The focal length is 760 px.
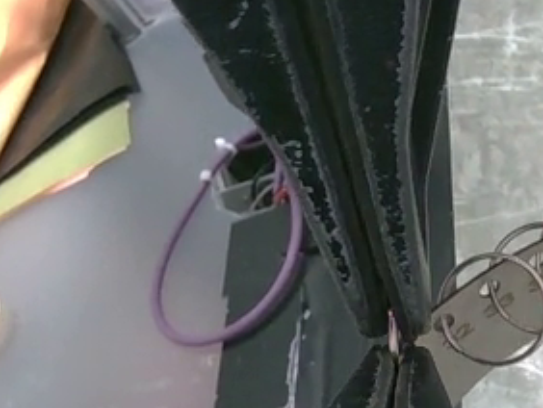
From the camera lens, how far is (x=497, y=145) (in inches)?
19.11

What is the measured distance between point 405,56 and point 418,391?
5.0cm

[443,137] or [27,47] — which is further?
[27,47]

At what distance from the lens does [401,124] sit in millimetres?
113

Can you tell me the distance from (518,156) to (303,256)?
6.07 inches

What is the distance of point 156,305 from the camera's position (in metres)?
0.55

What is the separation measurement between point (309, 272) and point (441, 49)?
0.35 meters

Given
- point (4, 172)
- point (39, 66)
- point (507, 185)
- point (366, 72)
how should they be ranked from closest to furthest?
point (366, 72), point (507, 185), point (4, 172), point (39, 66)

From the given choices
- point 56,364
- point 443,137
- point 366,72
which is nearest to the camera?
point 366,72

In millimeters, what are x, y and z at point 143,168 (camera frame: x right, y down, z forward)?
(-104, -29, 672)

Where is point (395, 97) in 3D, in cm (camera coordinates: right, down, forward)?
(1.8, -1.5, 11.0)

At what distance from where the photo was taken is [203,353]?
503 mm

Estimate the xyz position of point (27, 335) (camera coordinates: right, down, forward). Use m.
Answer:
(-0.180, 0.101, 0.610)

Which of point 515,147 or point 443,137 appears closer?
point 515,147

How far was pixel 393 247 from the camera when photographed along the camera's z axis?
12.3 centimetres

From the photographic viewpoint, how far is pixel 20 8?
2.850 ft

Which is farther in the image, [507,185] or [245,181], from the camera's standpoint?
[245,181]

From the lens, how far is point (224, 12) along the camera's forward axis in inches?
4.19

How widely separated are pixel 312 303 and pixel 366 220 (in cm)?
36.2

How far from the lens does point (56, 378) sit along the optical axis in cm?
56.4

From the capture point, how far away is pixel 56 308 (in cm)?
61.2

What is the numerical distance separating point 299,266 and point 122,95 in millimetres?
336

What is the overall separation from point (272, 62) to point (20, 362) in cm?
53.7
